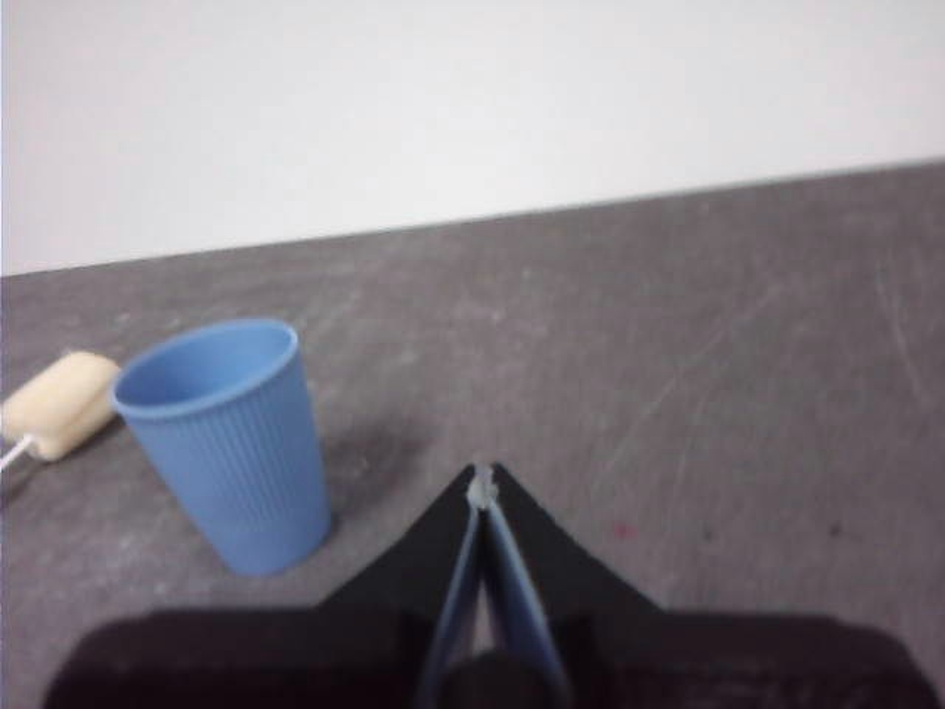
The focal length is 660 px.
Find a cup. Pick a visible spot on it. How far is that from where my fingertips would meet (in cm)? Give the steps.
Where the fingertips would meet: pixel (483, 480), depth ≈ 13.4 cm
Cup: pixel (229, 445), depth ≈ 27.7 cm
Forward = object depth − fingertip depth = 27.7 − 13.4 = 14.3 cm
Right of the fingertips ≈ -10.5 cm
Down from the fingertips ≈ 1.3 cm
Straight-line distance = √(forward² + right² + down²) = √(14.3² + (-10.5)² + 1.3²) = 17.8 cm
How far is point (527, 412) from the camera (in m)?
0.410
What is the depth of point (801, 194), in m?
0.659
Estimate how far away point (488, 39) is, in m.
0.679
